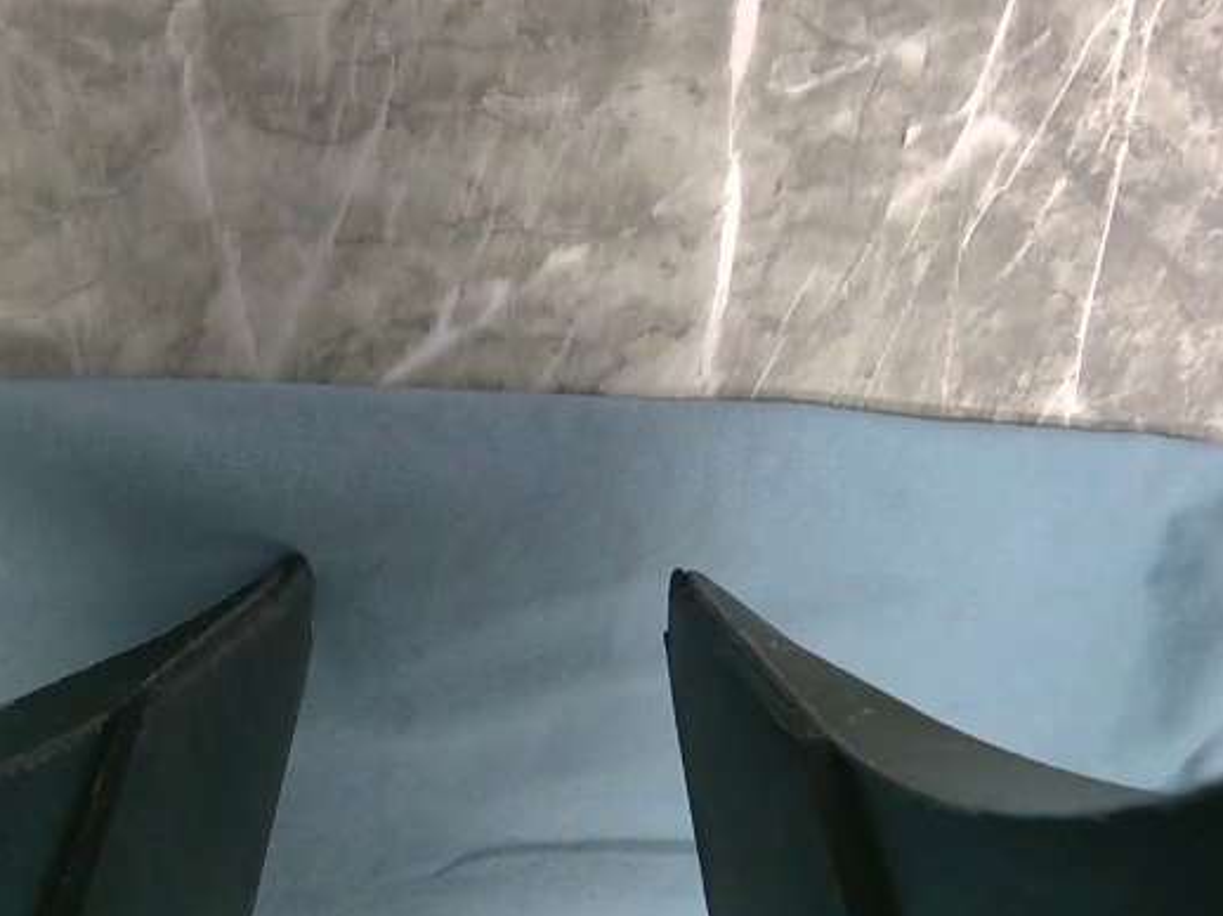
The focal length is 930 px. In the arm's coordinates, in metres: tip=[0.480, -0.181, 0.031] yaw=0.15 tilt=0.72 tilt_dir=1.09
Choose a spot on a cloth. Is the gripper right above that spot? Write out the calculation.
Cloth: pixel (1061, 593)
Where the gripper would land: (450, 554)
Gap right in the picture ≈ 0.174 m
Gap up in the picture ≈ -0.044 m
Picture right, in the arm's axes = (cos(yaw), sin(yaw)) = (cos(0.15), sin(0.15)) = (0.989, 0.149)
Picture up, in the arm's axes = (-sin(yaw), cos(yaw)) = (-0.149, 0.989)
Move = gap right · picture right + gap up · picture up = 0.174 · (0.989, 0.149) + (-0.044) · (-0.149, 0.989) = (0.179, -0.018) m
Goal = tip + move = (0.480, -0.181) + (0.179, -0.018) = (0.659, -0.199) m
Length of the move = √(0.179² + (-0.018)²) = 0.180 m
Lined up (within 0.02 m)? 0.180 ≥ 0.02, so no
